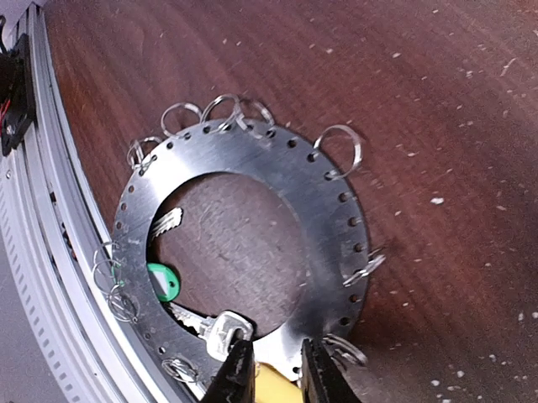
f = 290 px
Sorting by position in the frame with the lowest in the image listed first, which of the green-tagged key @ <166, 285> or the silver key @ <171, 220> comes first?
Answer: the green-tagged key
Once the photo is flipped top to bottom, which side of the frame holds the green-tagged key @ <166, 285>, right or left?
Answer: left
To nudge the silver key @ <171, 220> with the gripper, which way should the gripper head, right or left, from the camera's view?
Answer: left
